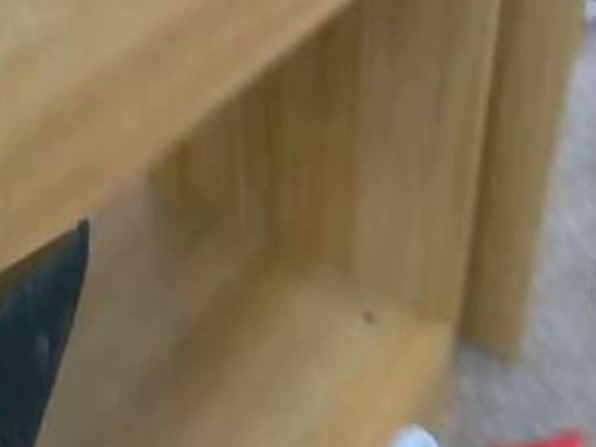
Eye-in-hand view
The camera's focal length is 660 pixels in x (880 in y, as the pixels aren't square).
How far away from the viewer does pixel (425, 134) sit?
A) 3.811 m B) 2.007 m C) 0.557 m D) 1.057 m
C) 0.557 m
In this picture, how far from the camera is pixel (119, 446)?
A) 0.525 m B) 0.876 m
A) 0.525 m
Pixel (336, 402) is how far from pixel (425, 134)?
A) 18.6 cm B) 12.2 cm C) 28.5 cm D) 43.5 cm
A) 18.6 cm
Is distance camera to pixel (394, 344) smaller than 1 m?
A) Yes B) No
A) Yes
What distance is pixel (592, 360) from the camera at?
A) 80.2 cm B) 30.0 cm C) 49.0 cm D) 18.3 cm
A) 80.2 cm
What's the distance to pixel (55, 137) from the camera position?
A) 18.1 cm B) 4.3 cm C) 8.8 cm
A) 18.1 cm
